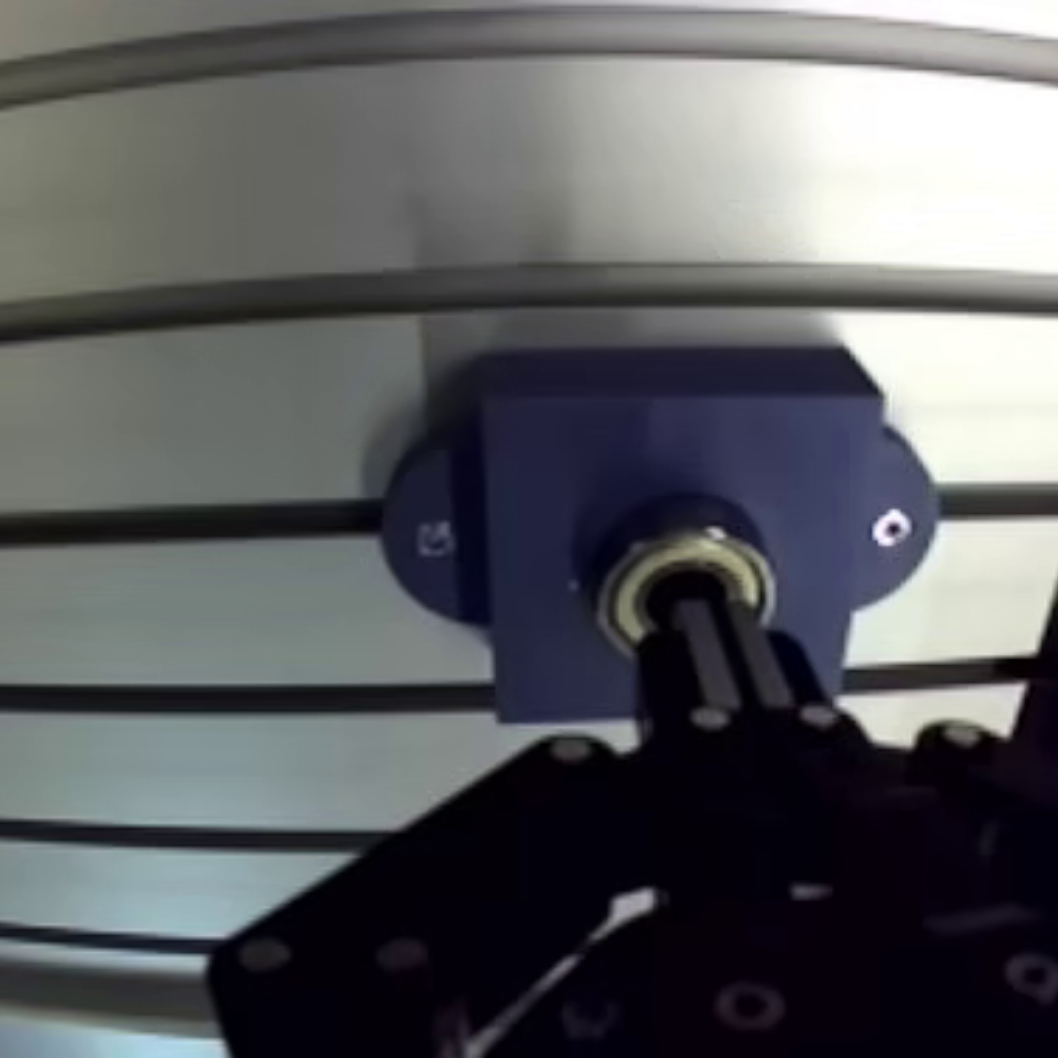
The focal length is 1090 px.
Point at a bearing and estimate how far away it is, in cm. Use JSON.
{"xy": [631, 597], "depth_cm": 20.0}
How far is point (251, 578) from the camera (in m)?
0.239
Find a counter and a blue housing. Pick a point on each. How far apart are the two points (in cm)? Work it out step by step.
Counter: pixel (43, 423), depth ≈ 21.7 cm
Blue housing: pixel (575, 462), depth ≈ 19.8 cm
Difference in the image plane ≈ 11.4 cm
Depth difference = 21.7 − 19.8 = 1.9 cm
Distance = √(difference in the image plane² + depth difference²) = √(11.4² + 1.9²) = 11.6 cm
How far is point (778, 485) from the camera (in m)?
0.201
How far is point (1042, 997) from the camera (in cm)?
7.7
